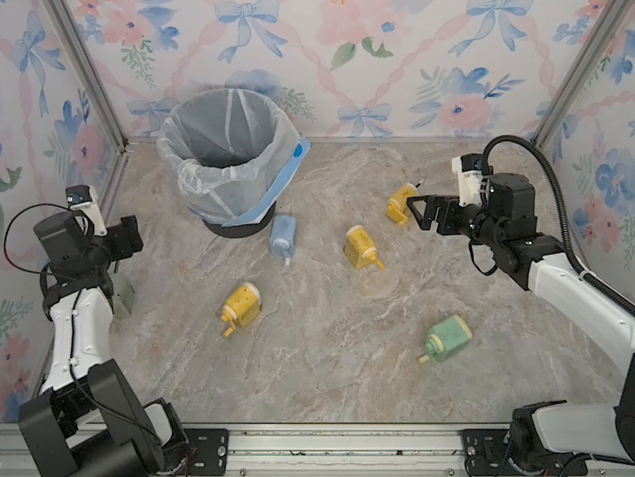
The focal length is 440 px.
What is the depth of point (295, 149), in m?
0.92
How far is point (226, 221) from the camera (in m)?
0.90
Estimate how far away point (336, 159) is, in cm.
119.5
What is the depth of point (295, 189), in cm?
112.7
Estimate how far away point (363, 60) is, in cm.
107.4
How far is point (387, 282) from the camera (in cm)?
96.6
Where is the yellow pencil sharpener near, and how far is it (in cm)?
(242, 308), 84.8 cm
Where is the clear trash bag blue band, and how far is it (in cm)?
(237, 151), 103.1 cm
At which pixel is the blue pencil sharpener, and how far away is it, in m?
(284, 228), 0.959 m
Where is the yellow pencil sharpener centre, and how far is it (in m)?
(360, 248), 0.932 m
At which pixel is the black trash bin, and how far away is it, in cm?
(230, 232), 103.4 cm
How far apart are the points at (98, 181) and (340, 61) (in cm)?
71.2
